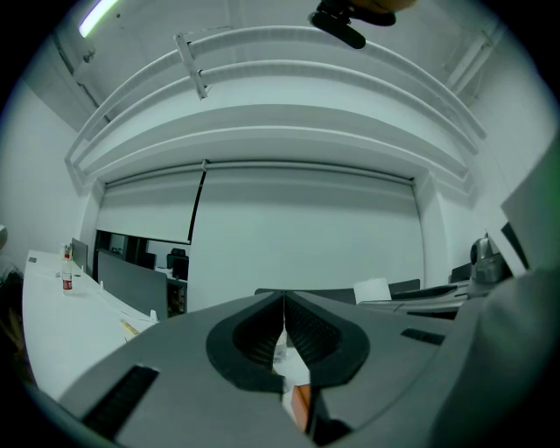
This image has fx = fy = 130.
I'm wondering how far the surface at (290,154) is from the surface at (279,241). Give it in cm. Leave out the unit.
60.1
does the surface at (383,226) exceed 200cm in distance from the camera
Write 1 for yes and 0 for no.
0
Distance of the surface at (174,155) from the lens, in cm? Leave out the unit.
81.2
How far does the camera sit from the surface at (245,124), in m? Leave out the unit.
0.800
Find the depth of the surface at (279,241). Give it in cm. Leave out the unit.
79.8
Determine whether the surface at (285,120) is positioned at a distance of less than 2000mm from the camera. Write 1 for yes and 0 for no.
1
